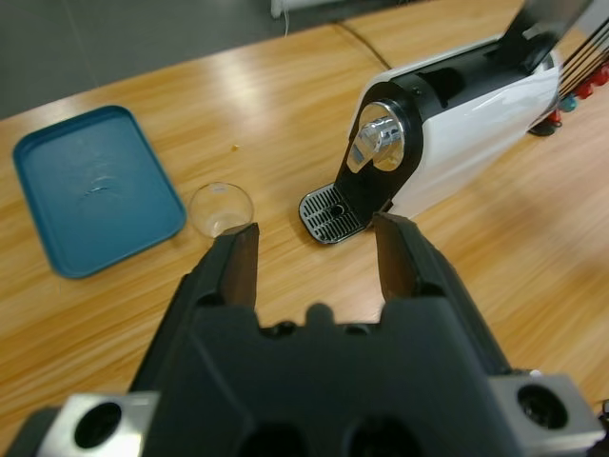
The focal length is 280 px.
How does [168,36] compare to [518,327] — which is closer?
[518,327]

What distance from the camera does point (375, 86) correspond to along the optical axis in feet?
0.843

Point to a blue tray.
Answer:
[87, 190]

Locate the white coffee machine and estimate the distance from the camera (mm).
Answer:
[457, 125], 248 mm

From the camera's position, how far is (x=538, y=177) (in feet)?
1.657

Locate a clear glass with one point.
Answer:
[220, 208]

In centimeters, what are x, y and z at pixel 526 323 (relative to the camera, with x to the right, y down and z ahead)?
(31.5, 11.1, 41.0)

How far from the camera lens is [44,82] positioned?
130.5 centimetres

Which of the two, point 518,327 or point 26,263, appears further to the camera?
point 518,327

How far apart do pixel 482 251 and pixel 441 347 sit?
45.9 cm

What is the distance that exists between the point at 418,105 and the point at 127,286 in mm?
379

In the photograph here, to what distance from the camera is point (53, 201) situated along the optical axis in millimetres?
375

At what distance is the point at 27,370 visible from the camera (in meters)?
0.309

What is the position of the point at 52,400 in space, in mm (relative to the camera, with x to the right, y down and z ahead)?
(-286, 170, 303)

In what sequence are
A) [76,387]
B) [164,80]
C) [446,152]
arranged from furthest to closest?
1. [164,80]
2. [76,387]
3. [446,152]

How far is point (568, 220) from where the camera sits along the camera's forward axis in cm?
48.3

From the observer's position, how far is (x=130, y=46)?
143.6 centimetres

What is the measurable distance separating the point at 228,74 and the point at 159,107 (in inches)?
5.12

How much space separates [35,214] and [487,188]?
67.3cm

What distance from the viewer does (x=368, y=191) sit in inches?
13.69
